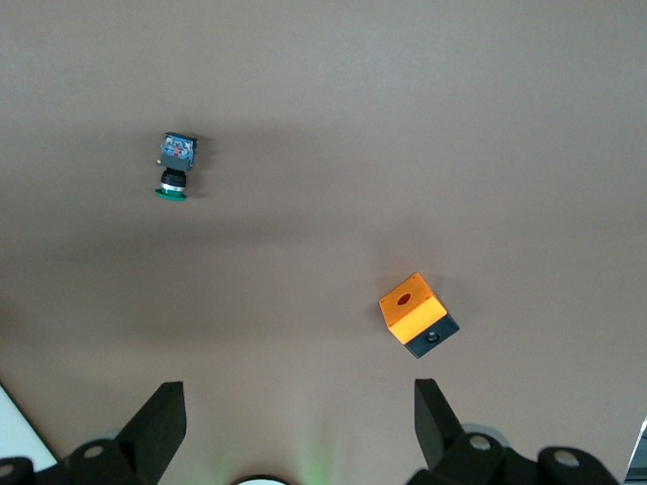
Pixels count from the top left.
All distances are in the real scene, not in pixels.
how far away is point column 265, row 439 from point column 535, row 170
588 millimetres.

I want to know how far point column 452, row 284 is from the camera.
566 millimetres.

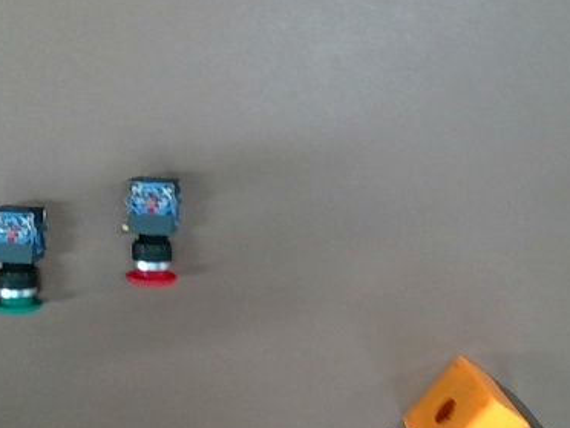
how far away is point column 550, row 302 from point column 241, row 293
239 millimetres.

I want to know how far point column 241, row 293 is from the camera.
459 millimetres.

